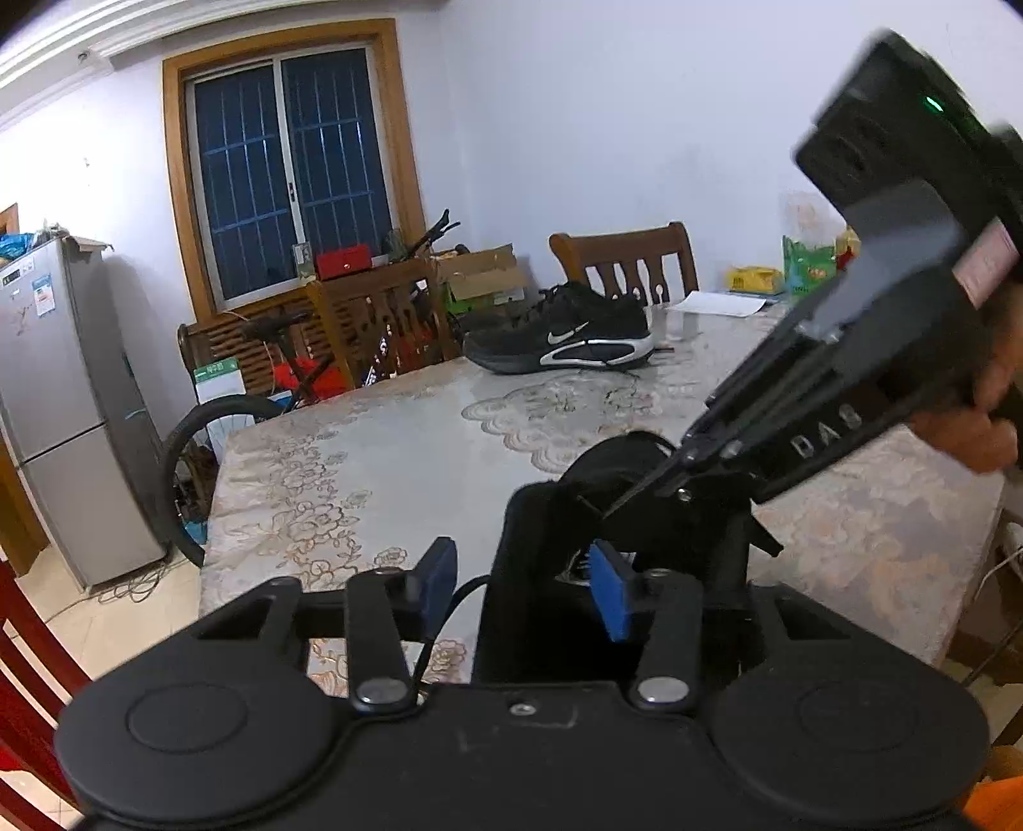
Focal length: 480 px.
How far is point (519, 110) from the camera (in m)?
1.68
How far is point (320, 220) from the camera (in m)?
2.19
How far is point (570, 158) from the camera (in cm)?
158.5
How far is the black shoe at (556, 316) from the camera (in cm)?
69.9
